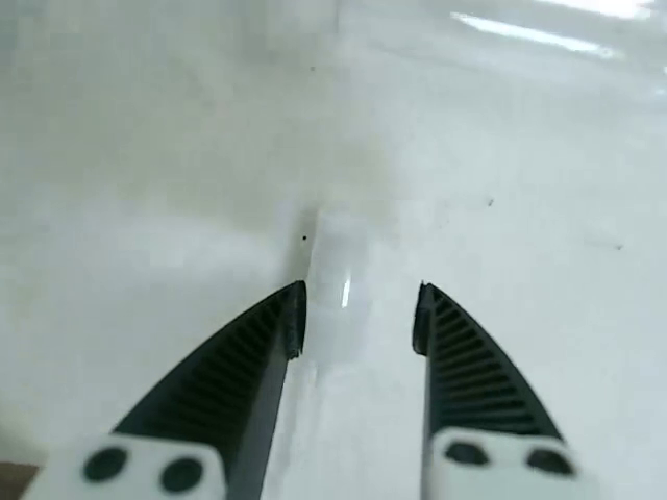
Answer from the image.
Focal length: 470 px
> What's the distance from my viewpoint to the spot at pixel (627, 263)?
14.8 cm
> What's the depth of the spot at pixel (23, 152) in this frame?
13.4 cm
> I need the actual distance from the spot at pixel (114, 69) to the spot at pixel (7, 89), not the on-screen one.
3.1 cm
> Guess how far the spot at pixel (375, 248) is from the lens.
14.8 cm
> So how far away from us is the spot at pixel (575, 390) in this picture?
16.8 cm
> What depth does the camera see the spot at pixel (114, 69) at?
12.6 cm
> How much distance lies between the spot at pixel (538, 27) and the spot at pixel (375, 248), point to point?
7.4 cm
